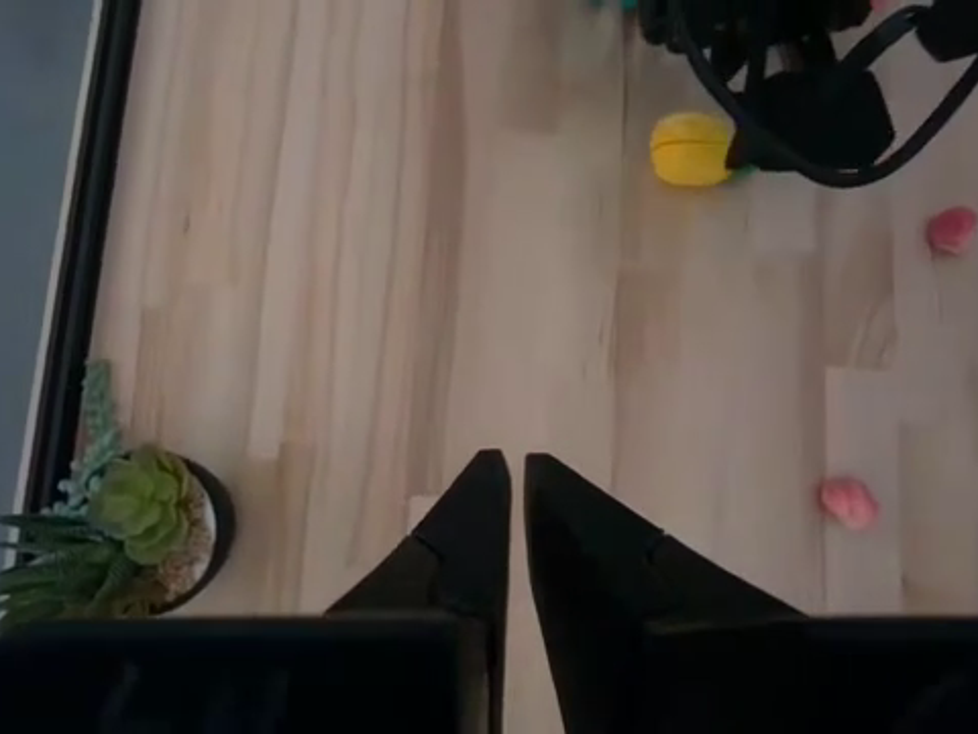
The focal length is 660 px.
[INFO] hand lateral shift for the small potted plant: 21.0 cm to the left
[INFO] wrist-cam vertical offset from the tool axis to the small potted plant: 17.6 cm down
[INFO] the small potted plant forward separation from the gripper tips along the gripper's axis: 23.4 cm
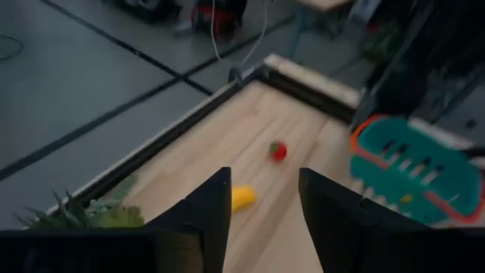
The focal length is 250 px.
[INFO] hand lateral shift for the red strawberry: 6.1 cm to the right
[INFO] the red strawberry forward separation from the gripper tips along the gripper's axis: 38.7 cm
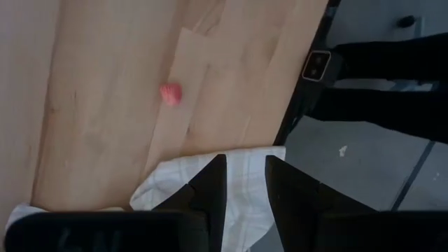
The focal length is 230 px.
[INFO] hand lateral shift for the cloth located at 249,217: 3.1 cm to the right
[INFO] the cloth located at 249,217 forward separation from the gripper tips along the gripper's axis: 22.0 cm
